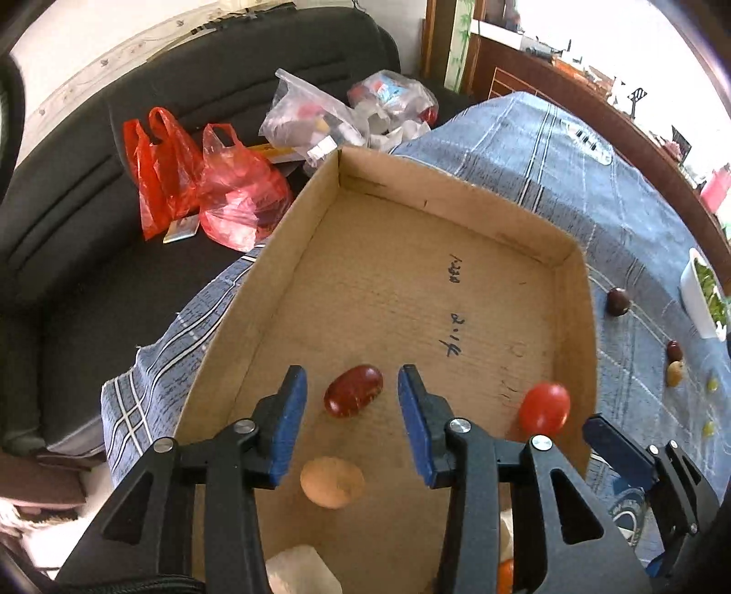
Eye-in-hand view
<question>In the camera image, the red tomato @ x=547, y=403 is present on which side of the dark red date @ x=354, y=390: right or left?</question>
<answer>Right</answer>
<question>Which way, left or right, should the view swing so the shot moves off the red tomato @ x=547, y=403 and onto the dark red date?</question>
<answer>Left</answer>
